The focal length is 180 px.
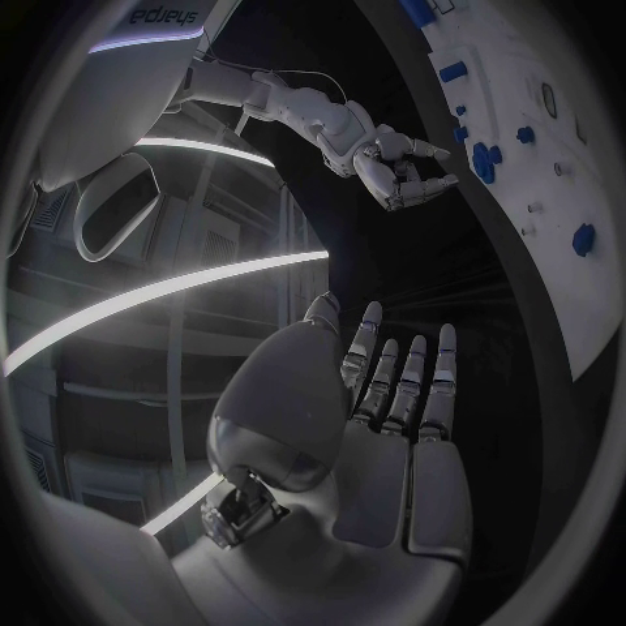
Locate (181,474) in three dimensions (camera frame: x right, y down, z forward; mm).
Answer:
(-1416, 1352, 1266)

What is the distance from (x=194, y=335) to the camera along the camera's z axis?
1.659m

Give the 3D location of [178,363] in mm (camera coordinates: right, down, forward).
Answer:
(-1424, 405, 1487)

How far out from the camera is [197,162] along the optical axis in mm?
2143

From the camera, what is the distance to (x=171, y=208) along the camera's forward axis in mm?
1930

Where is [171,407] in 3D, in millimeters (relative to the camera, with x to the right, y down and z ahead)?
(-1477, 764, 1369)

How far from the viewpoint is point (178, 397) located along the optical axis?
56.21 inches

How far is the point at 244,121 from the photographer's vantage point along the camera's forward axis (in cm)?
106.9

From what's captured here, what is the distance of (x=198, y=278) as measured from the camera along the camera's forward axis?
1.305 meters

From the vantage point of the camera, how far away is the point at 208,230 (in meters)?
2.133

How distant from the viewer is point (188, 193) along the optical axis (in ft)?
6.818

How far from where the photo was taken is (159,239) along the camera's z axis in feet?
5.932
